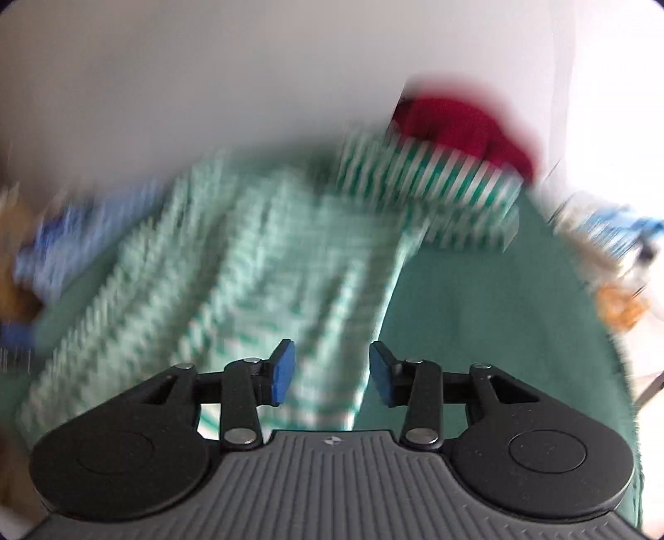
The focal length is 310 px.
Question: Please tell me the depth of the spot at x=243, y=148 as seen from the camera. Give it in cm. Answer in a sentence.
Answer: In this image, the depth of the spot at x=243, y=148 is roughly 68.9 centimetres.

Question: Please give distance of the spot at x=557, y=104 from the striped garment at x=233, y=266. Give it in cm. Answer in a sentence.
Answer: The distance from the spot at x=557, y=104 to the striped garment at x=233, y=266 is 68.7 centimetres.

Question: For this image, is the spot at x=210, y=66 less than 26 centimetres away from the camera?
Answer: nope

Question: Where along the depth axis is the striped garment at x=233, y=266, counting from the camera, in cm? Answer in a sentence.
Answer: Seen from the camera, the striped garment at x=233, y=266 lies at a depth of 35.1 centimetres.

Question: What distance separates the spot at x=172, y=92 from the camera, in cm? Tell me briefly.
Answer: The scene depth at the spot at x=172, y=92 is 59.6 centimetres.

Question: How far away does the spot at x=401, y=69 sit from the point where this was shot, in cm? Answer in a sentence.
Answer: The range from the camera to the spot at x=401, y=69 is 50.5 centimetres.

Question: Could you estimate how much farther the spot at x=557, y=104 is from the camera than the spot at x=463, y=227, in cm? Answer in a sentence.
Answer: Relative to the camera, the spot at x=557, y=104 is deeper than the spot at x=463, y=227 by 12.6 centimetres.

